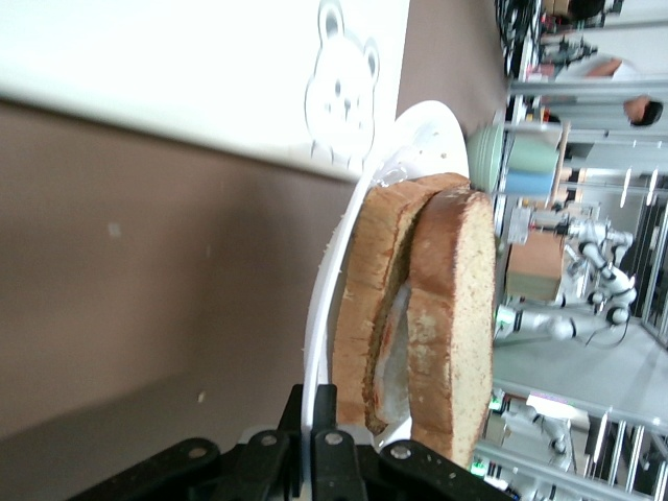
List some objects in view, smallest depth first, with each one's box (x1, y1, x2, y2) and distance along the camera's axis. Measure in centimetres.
- bread slice: [407, 191, 496, 468]; 15.5 cm
- bread slice: [332, 173, 469, 433]; 15.8 cm
- white bear placemat: [0, 0, 409, 178]; 25.0 cm
- green bowl: [467, 124, 504, 192]; 69.6 cm

